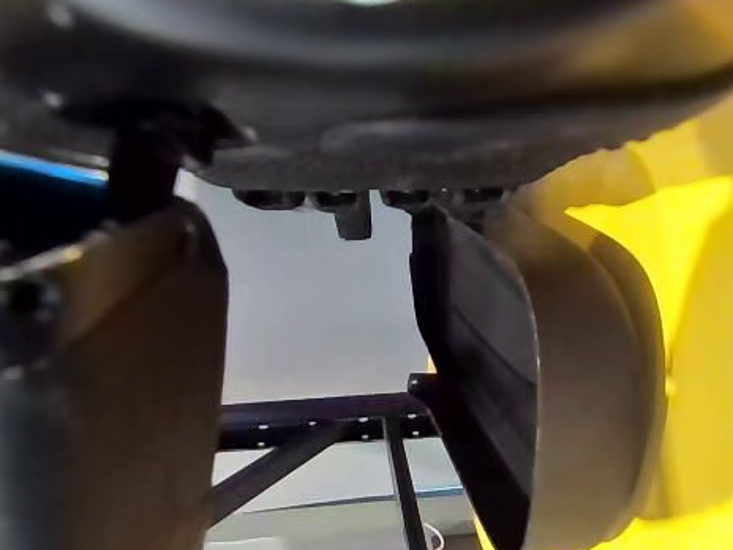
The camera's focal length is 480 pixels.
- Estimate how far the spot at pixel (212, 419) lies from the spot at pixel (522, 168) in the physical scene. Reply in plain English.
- The distance of the spot at pixel (522, 168) from the spot at pixel (212, 419) is about 63 mm.
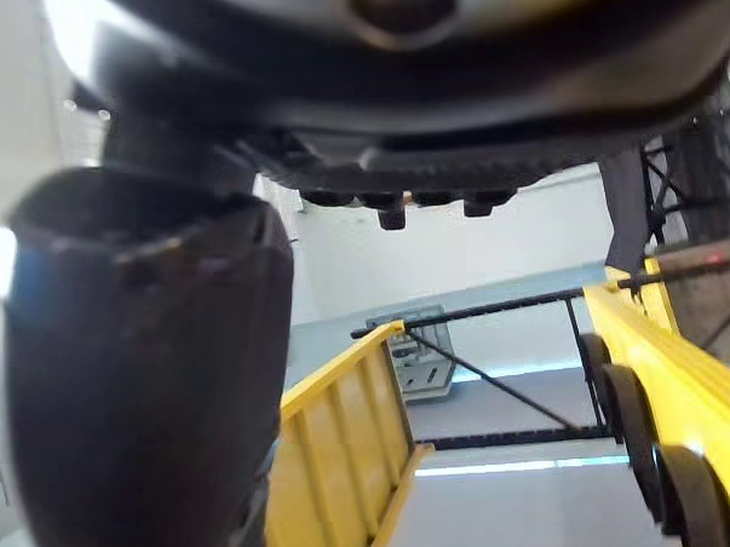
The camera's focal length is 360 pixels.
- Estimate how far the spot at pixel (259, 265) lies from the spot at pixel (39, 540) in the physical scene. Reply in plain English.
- The distance of the spot at pixel (39, 540) from the spot at pixel (259, 265) is about 40 mm.
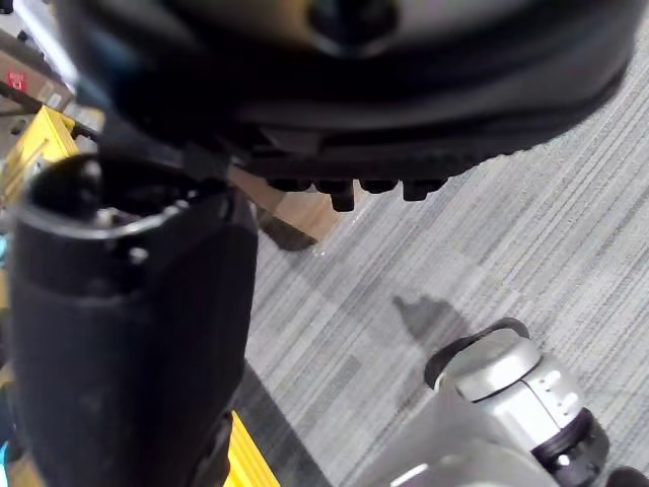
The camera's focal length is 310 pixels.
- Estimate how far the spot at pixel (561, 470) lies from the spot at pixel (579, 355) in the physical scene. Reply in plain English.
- The distance of the spot at pixel (579, 355) from the spot at pixel (561, 470) is about 359 mm.
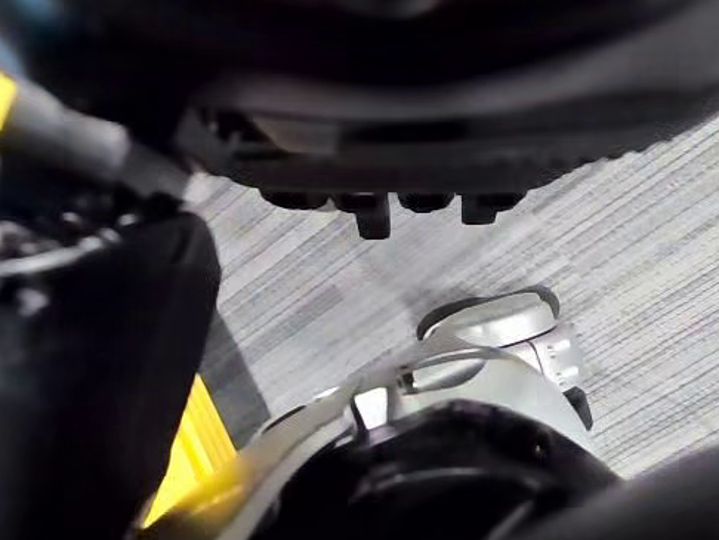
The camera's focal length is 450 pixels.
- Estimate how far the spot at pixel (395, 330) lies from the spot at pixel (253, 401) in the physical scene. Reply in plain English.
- The distance of the spot at pixel (253, 401) from the spot at pixel (395, 330) is about 261 mm.
